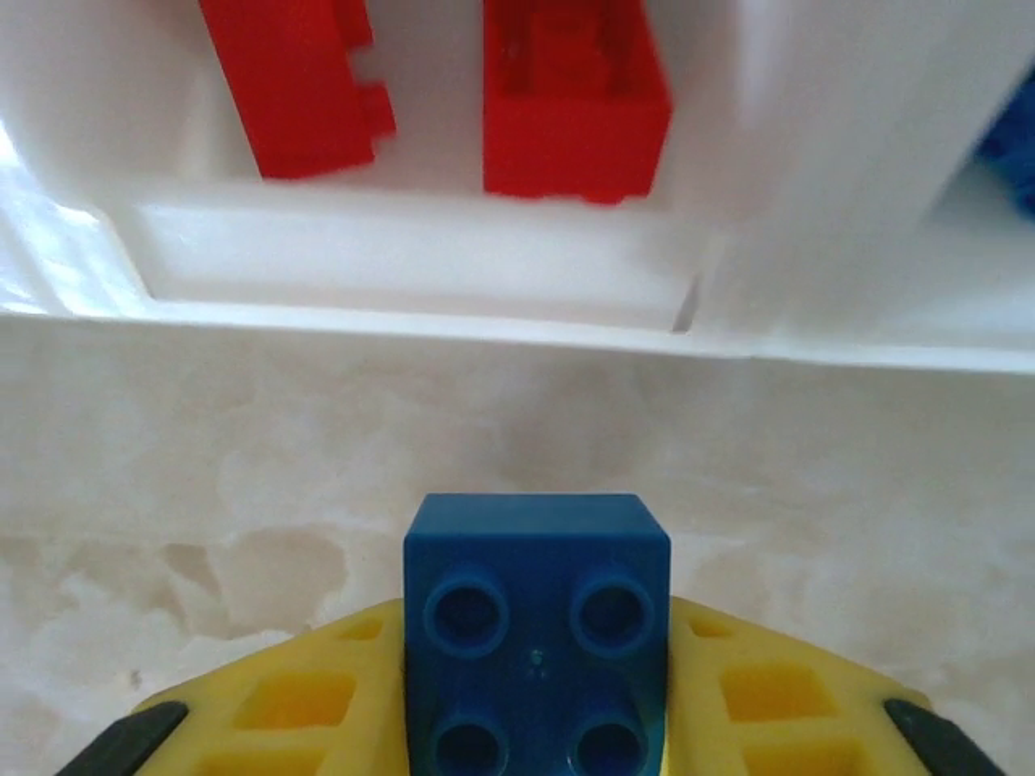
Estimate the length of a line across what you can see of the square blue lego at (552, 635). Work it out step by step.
True size ~ 3.2 cm
Edge pixels: (406, 635), (667, 635)
Size in the image = 667 - 406 = 261 px
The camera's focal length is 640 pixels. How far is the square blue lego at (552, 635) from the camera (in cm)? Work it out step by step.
Depth = focal length * true size / size in the image = 640 * 3.2 / 261 = 7.8 cm
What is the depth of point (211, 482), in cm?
14.0
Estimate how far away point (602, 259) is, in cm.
10.1
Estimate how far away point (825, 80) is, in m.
0.079
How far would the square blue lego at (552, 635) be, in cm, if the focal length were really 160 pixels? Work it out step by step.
Depth = focal length * true size / size in the image = 160 * 3.2 / 261 = 2.0 cm
